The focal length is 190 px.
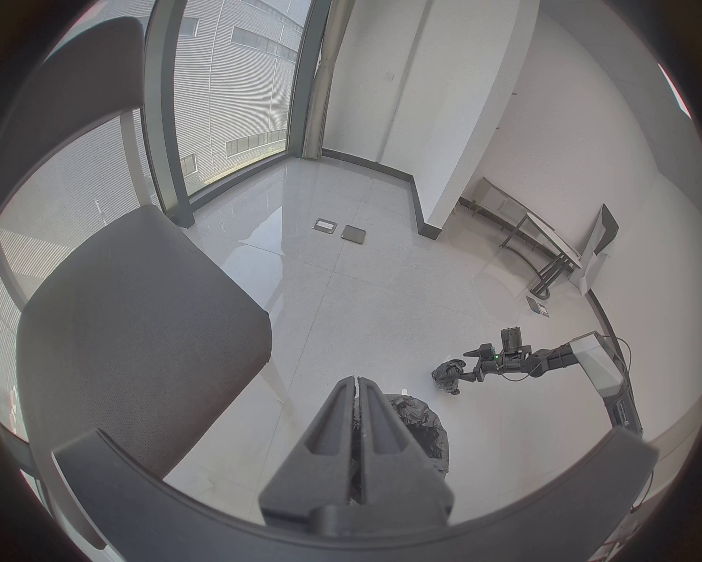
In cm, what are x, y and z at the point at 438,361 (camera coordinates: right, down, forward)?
(33.3, 30.0, 64.6)

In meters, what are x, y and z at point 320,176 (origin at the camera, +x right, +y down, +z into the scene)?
(-0.266, -0.933, 1.523)

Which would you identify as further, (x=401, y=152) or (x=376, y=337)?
(x=401, y=152)

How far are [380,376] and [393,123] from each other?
2.321m

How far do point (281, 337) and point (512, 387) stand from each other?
3.295ft

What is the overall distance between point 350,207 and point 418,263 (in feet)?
1.989

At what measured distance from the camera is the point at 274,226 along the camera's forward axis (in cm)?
92.6

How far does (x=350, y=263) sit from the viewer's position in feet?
2.872

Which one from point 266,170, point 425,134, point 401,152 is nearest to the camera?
point 266,170

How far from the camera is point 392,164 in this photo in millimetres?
1987

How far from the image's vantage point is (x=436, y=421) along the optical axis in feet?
0.965

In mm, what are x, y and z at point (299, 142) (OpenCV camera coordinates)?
(-537, -1465, 1676)

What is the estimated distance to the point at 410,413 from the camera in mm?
302

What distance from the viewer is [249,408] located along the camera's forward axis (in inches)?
16.33

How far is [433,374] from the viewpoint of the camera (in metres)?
0.597

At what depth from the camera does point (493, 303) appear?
96.5 centimetres

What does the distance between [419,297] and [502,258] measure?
4.006 ft

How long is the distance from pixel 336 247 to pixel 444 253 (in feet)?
2.386

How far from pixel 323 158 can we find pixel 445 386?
92.42 inches

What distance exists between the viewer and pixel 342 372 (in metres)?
0.553

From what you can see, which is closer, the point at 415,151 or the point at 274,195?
the point at 274,195

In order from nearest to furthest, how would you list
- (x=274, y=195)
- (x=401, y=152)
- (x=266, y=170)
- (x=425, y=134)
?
1. (x=274, y=195)
2. (x=266, y=170)
3. (x=425, y=134)
4. (x=401, y=152)

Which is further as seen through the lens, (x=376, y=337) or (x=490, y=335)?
(x=490, y=335)
